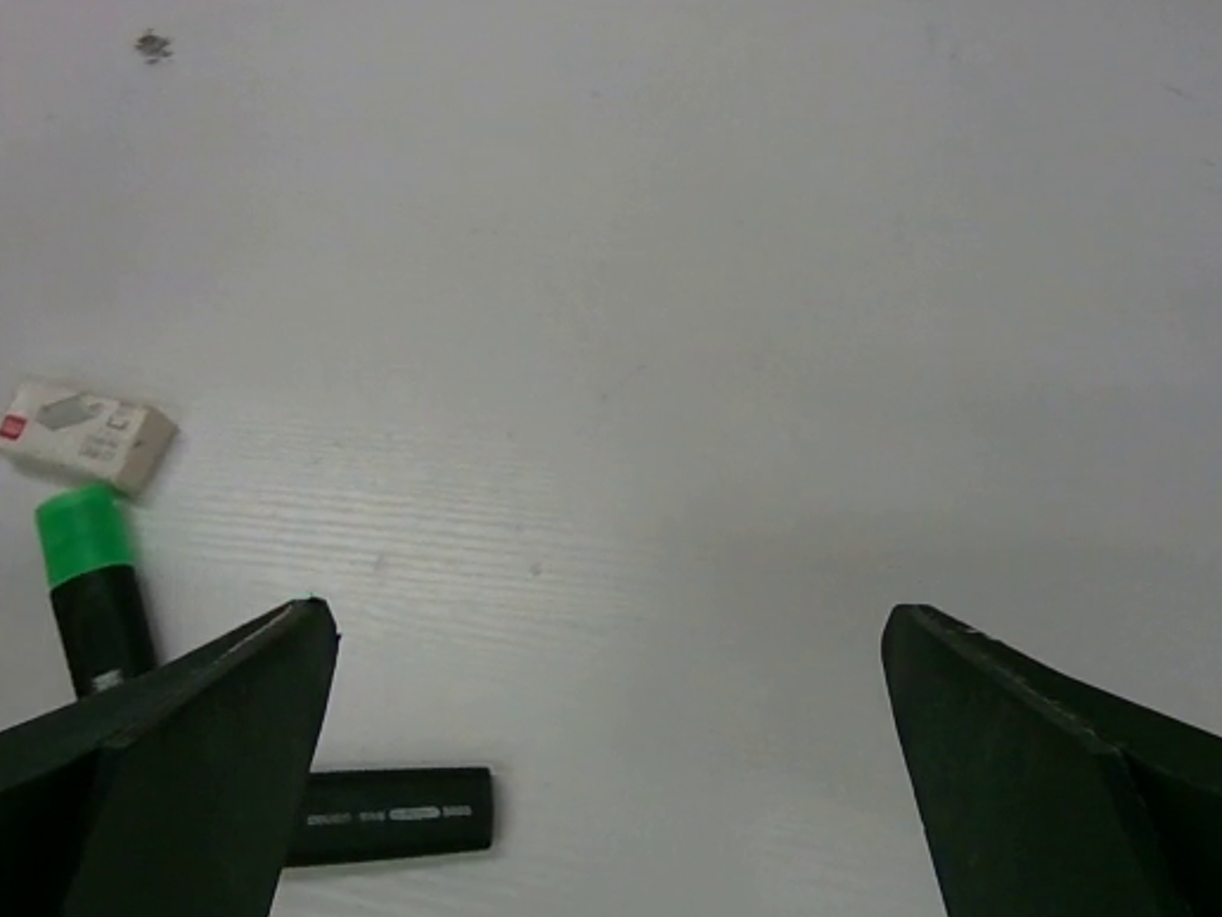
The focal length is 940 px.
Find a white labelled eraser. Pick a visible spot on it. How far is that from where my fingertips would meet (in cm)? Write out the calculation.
Where the fingertips would meet: pixel (603, 624), depth ≈ 14.9 cm
White labelled eraser: pixel (72, 432), depth ≈ 32.2 cm
Forward = object depth − fingertip depth = 32.2 − 14.9 = 17.3 cm
Right of the fingertips ≈ -18.4 cm
Down from the fingertips ≈ -4.2 cm
Distance = √(forward² + right² + down²) = √(17.3² + (-18.4)² + (-4.2)²) = 25.6 cm
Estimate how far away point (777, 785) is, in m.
0.280
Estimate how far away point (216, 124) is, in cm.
39.1
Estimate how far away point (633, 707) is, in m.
0.291
